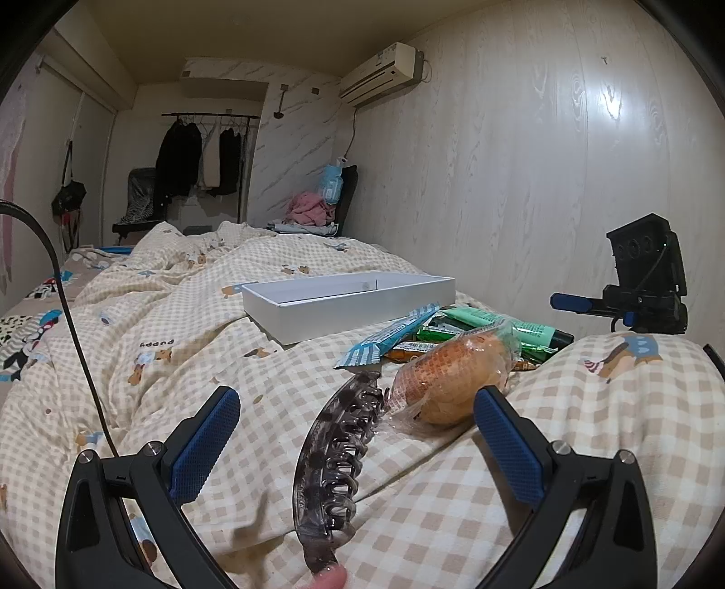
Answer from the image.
Input: Need depth of the wrapped bun seen at x=449, y=381 from the camera. Measure in mm.
Output: It's roughly 137 millimetres from the lens.
Input: Point x=273, y=88 — depth? Measure in mm.
Output: 1653 millimetres.
Input: Compute the depth of point x=410, y=326 in camera coordinates. Measure in mm.
Output: The camera is 243 millimetres from point x=410, y=326.
Input: how far away is the wrapped bun seen at x=449, y=381 from the checked quilt seen at x=190, y=326
Measure in mm.
Output: It comes to 358 millimetres.
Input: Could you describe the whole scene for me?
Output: A gripper with blue pads is over a bed covered in a rumpled checked quilt, where a dark hair clip, a wrapped bun, some packets and a white box are lying. A black device stands on the bedding to the right. Behind the bed are a pale wall with an air conditioner and a rail of hanging clothes.
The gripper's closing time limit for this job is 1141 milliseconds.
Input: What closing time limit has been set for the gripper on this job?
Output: The closing time limit is 1141 milliseconds.
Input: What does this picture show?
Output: It shows a bedroom seen from a gripper's camera, with a few small items lying on a checked quilt.
